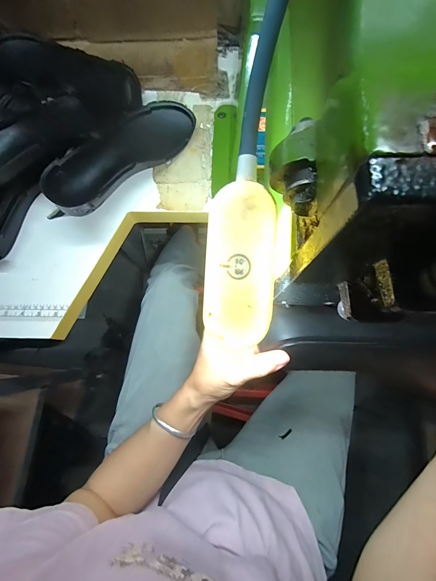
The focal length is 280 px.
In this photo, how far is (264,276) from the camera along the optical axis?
131mm

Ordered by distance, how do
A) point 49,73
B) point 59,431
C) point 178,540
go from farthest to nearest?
1. point 59,431
2. point 49,73
3. point 178,540

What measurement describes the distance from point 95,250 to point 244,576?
1.615 feet

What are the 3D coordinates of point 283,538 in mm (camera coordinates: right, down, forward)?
(89, 337, 374)

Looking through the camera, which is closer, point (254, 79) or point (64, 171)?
point (254, 79)

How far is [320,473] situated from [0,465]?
787 mm

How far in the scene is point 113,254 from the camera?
46.3 centimetres

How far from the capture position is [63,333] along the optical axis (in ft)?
1.423

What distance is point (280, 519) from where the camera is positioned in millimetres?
401

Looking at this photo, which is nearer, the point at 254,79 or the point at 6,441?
the point at 254,79

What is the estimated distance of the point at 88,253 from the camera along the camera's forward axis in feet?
1.610

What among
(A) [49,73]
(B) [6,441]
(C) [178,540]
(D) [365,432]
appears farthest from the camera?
(D) [365,432]

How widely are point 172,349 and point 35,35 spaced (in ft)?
2.002

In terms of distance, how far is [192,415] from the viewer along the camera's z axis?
1.027 ft

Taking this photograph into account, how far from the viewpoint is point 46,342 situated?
1135 mm

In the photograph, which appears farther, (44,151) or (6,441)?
(6,441)

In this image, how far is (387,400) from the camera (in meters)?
1.027

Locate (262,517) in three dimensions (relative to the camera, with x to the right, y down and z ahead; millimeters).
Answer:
(63, 319, 386)

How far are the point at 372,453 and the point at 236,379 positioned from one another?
104.6cm

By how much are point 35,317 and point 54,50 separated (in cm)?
47.5

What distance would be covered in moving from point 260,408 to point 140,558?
1.257 feet

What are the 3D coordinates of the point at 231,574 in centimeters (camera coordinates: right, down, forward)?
(1.4, 29.5, 28.6)

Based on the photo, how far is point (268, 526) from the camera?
0.378 meters
